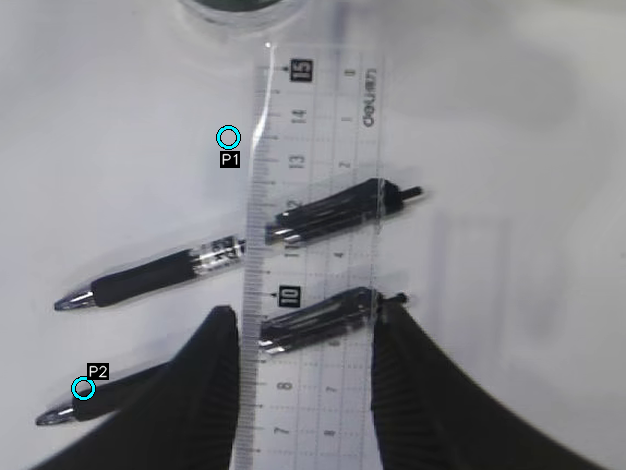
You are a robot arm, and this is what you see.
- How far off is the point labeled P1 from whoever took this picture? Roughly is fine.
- 9 inches
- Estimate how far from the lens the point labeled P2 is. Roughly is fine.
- 8 inches
